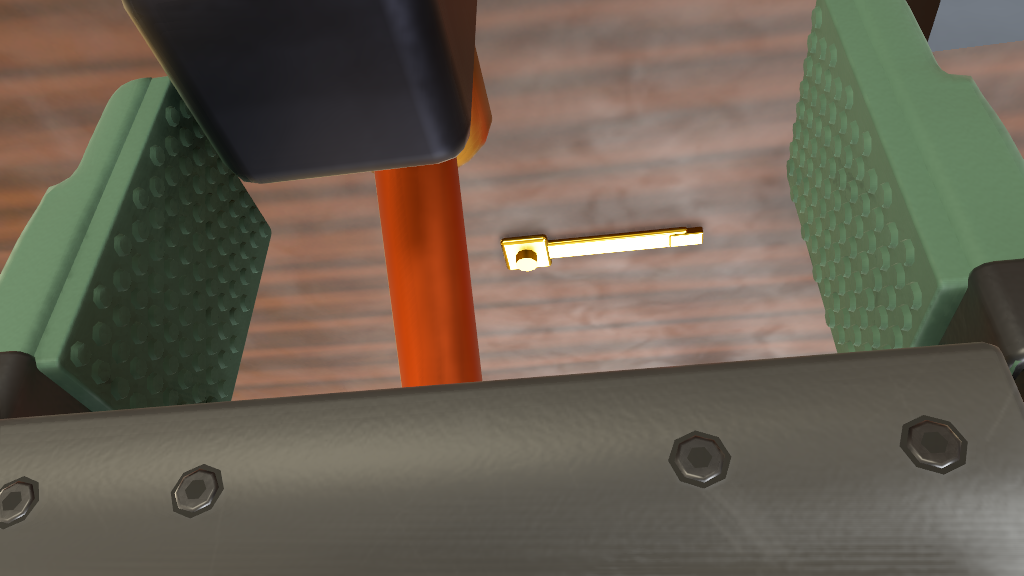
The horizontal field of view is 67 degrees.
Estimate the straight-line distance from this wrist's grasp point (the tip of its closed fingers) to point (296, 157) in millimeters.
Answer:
33

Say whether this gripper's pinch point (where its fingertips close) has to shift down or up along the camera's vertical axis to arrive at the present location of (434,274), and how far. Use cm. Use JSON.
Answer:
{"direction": "down", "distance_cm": 2.4}

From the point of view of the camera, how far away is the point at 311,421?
7.1 cm

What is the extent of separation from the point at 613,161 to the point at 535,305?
0.127 meters

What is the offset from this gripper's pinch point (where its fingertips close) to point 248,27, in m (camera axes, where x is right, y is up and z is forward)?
(-0.031, 0.006, -0.030)

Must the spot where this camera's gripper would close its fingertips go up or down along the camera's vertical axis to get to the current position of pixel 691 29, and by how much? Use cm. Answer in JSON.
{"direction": "up", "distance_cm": 7.9}

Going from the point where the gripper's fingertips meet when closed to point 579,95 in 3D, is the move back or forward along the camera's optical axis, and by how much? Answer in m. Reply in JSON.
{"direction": "forward", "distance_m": 0.218}

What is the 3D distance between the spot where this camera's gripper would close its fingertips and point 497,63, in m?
0.216

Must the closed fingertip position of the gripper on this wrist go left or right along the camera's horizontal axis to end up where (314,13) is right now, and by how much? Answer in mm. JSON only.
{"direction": "left", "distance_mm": 23}

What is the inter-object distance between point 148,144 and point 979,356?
105mm

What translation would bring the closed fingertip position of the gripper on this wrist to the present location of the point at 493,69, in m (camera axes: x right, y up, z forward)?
(-0.006, 0.068, 0.207)

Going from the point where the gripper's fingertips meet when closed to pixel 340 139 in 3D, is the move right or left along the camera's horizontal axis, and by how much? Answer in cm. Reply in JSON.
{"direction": "left", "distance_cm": 2.3}

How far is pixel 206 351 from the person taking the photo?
0.399ft

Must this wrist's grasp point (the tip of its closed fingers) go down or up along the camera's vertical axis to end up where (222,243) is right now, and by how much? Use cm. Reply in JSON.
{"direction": "down", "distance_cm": 1.9}

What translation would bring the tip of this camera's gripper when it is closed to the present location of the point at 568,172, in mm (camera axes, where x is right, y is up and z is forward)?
(30, 31, 257)

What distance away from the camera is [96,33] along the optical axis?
0.322 m

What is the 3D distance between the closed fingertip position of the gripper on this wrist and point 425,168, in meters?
0.032

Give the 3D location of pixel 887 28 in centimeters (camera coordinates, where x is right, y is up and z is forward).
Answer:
(4.7, 3.3, 9.9)

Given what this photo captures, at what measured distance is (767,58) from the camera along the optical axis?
33.1 cm
